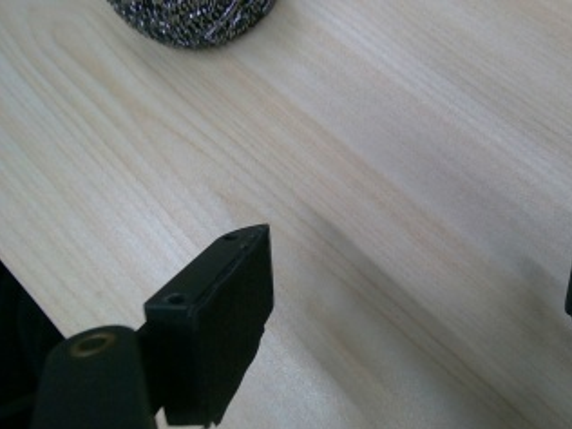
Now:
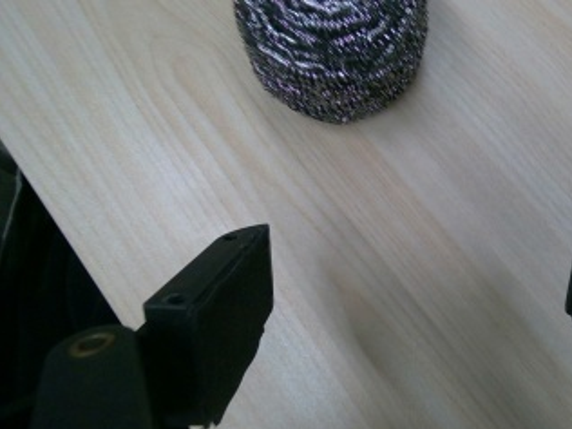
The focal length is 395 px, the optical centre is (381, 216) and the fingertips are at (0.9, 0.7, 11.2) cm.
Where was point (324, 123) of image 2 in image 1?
[196, 53]
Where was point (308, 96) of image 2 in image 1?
[170, 20]
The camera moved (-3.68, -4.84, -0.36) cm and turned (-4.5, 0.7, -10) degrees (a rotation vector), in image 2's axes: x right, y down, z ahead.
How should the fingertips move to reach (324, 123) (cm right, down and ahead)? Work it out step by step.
In image 1: (196, 53)
Lens distortion: small
With the camera's turn undone = (196, 53) rotated by (4.5, -0.7, 10) degrees = (218, -18)
Disparity in y = -18 - 123 = -141 px
Pixels from centre = -18 - 216 = -234 px
Depth = (focal length * move down - pixels from centre * move ahead) / disparity = (395 * (-4.84) - (-234) * (-0.36)) / (-141) = (-1911.8 - 84.24) / (-141) = -1996.04 / (-141) = 14.2 cm
Right of the camera = (x - centre x) * depth / focal length = (324 - 381) * 14.2 / 395 = -2.0 cm
Down from the camera = (y - centre y) * depth / focal length = (123 - 216) * 14.2 / 395 = -3.3 cm
Offset = (right, down, depth) - fingertips = (-2.0, -3.3, 14.2) - (0.9, 0.7, 11.2) = (-2.9, -4.0, 3.0) cm
Between the fingers? no
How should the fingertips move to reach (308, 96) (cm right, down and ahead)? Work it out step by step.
In image 1: (170, 20)
Lens distortion: small
With the camera's turn undone = (170, 20) rotated by (4.5, -0.7, 10) degrees = (196, -58)
Disparity in y = -58 - 96 = -154 px
Pixels from centre = -58 - 216 = -274 px
Depth = (focal length * move down - pixels from centre * move ahead) / disparity = (395 * (-4.84) - (-274) * (-0.36)) / (-154) = (-1911.8 - 98.64) / (-154) = -2010.44 / (-154) = 13.1 cm
Right of the camera = (x - centre x) * depth / focal length = (308 - 381) * 13.1 / 395 = -2.4 cm
Down from the camera = (y - centre y) * depth / focal length = (96 - 216) * 13.1 / 395 = -4.0 cm
Offset = (right, down, depth) - fingertips = (-2.4, -4.0, 13.1) - (0.9, 0.7, 11.2) = (-3.3, -4.7, 1.9) cm
Between the fingers? no
